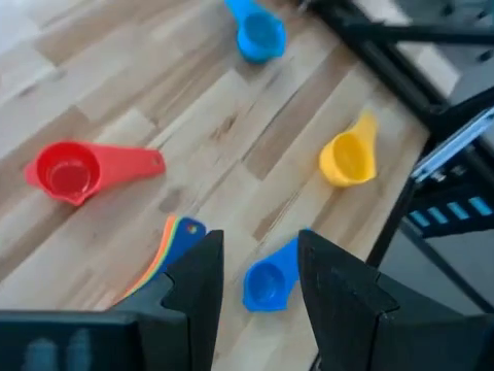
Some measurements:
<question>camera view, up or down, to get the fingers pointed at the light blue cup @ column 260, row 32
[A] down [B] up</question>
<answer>B</answer>
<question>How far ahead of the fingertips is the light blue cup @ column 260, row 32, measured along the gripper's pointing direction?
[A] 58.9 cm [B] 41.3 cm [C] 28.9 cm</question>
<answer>B</answer>
